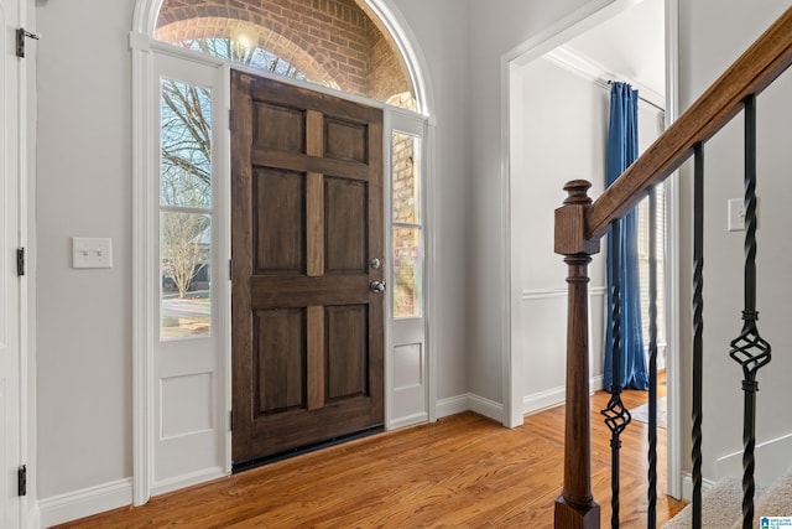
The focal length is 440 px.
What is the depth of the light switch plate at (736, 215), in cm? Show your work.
Opposite edges: (736, 198), (736, 231)
True size ≈ 13.4 cm
Size in the image = 231 - 198 = 33 px
Depth = focal length * true size / size in the image = 440 * 13.4 / 33 = 178.7 cm
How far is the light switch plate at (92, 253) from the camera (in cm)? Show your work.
Opposite edges: (72, 253), (112, 253)
True size ≈ 17.2 cm
Size in the image = 112 - 72 = 40 px
Depth = focal length * true size / size in the image = 440 * 17.2 / 40 = 189.2 cm
